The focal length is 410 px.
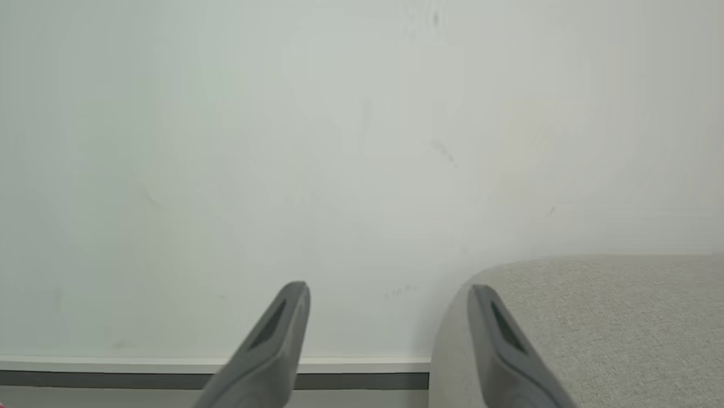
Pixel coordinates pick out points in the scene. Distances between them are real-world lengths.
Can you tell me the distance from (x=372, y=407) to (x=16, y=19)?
75.0cm

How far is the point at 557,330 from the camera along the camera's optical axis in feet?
1.054

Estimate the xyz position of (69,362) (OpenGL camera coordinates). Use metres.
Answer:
(-0.540, -0.290, -0.725)

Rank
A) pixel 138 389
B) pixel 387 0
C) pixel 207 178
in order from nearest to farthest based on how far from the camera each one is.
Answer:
pixel 387 0 < pixel 207 178 < pixel 138 389

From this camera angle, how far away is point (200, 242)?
63.4 centimetres

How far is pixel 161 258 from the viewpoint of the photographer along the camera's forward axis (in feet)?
2.130

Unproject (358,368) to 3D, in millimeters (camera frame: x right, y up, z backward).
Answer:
(-10, -295, -688)

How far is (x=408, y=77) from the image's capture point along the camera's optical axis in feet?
1.760

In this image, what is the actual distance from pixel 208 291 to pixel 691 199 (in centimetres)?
75.9

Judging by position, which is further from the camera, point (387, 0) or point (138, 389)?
point (138, 389)

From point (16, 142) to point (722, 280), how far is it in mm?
884

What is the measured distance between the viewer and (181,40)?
1.783 ft

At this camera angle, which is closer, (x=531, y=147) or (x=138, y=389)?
(x=531, y=147)

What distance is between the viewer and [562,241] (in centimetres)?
59.2

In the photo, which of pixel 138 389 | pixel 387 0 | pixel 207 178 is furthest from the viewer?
pixel 138 389

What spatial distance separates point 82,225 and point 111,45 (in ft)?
0.892

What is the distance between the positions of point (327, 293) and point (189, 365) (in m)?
0.300

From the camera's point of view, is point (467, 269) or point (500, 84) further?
point (467, 269)

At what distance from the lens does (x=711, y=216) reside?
55.7cm

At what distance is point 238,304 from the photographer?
2.197ft

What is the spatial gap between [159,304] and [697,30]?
0.867 m

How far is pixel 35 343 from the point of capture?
0.726m

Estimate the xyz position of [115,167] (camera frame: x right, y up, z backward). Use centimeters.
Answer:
(-35.0, 4.9, -60.5)
